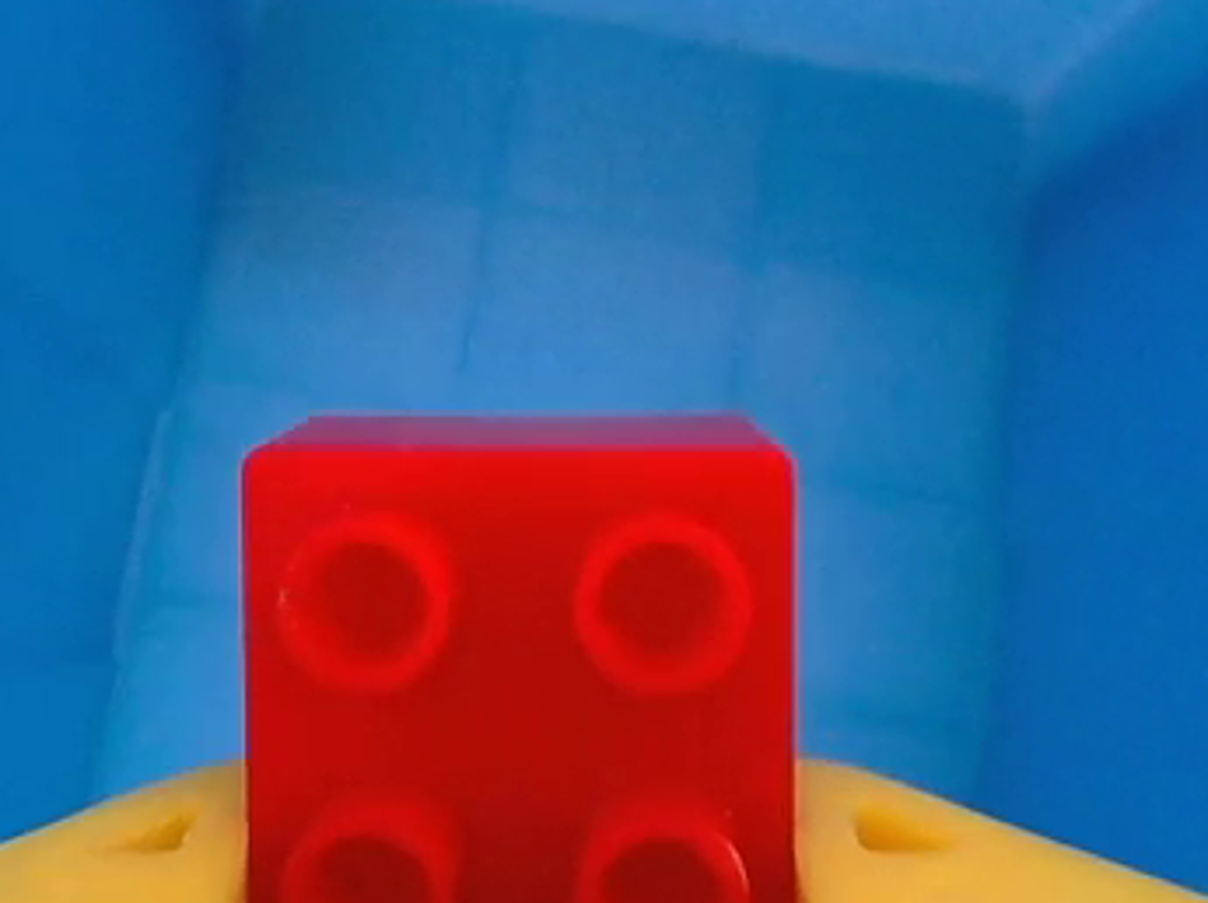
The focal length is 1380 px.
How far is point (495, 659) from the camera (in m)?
0.074
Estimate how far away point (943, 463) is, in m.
0.212
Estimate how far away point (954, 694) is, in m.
0.204
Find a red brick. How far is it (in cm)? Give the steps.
Position in the image: (519, 810)
Edge pixels: (245, 790), (791, 785)
Size in pixels = sqrt((791 - 245)^2 + (790 - 785)^2) = 546 px
Physical size: about 2.9 cm
Depth = focal length * physical size / size in pixels = 1380 * 2.9 / 546 = 7.3 cm
